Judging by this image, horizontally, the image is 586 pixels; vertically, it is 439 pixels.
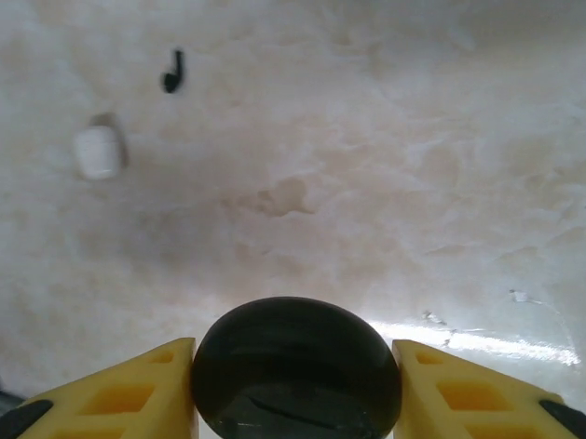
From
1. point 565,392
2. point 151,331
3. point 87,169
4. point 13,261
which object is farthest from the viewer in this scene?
point 13,261

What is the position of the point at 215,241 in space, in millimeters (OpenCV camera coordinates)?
(-64, 18, 303)

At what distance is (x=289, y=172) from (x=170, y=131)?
0.113m

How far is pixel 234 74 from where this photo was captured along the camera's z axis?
0.862 feet

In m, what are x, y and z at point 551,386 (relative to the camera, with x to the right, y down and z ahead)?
(0.152, 0.099, 0.213)

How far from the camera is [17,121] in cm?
39.0

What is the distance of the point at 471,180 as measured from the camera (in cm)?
20.9

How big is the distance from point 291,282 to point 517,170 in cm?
16.5

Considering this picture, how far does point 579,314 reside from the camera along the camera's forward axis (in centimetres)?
19.9

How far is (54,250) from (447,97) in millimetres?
425

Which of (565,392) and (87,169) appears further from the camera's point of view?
(87,169)

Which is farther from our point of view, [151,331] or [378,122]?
[151,331]

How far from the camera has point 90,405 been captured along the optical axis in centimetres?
6.6

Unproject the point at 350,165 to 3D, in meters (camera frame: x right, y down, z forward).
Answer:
(0.038, -0.035, 0.239)

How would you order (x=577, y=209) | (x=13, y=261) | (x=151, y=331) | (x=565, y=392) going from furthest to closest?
1. (x=13, y=261)
2. (x=151, y=331)
3. (x=565, y=392)
4. (x=577, y=209)

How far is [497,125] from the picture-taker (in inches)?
7.79

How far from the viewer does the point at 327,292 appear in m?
0.266

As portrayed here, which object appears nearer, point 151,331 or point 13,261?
point 151,331

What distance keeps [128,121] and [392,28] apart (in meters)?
0.229

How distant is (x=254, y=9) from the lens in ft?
0.806

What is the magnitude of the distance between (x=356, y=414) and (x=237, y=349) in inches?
1.13

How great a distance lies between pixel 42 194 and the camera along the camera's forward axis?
39.8 cm

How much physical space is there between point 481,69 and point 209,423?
0.685 feet
